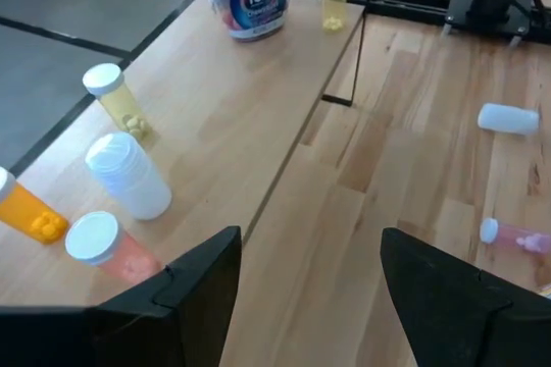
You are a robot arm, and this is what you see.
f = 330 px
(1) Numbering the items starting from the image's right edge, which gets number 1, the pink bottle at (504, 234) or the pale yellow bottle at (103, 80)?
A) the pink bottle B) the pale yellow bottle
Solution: A
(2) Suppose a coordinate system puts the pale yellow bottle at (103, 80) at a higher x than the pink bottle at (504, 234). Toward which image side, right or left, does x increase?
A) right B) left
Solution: B
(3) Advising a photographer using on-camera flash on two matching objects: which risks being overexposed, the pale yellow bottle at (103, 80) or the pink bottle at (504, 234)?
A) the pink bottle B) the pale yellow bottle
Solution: B
